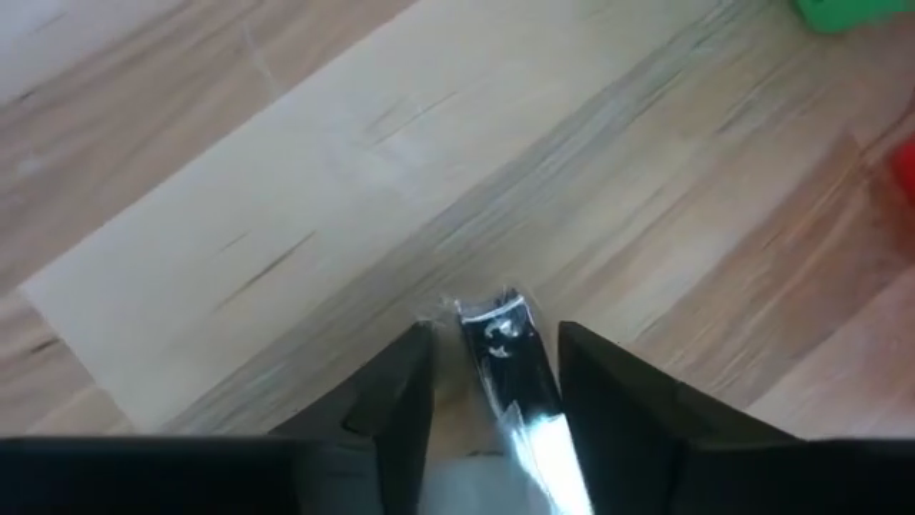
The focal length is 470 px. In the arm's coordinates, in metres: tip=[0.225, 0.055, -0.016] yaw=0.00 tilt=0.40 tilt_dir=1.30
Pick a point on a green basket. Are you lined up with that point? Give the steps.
Green basket: pixel (827, 22)
Going straight down, the gripper lands at: (503, 342)
Offset right in the image ≈ 0.078 m
Offset up in the image ≈ 0.077 m
Image right, in the arm's axes = (cos(yaw), sin(yaw)) = (cos(0.00), sin(0.00)) = (1.000, 0.000)
Image up, in the arm's axes = (-sin(yaw), cos(yaw)) = (0.000, 1.000)
Move = offset right · image right + offset up · image up = 0.078 · (1.000, 0.000) + 0.077 · (0.000, 1.000) = (0.078, 0.077) m
Goal = tip + move = (0.225, 0.055) + (0.078, 0.077) = (0.303, 0.132) m
Length of the move = √(0.078² + 0.077²) = 0.110 m
Lined up (within 0.02 m)? 0.110 ≥ 0.02, so no
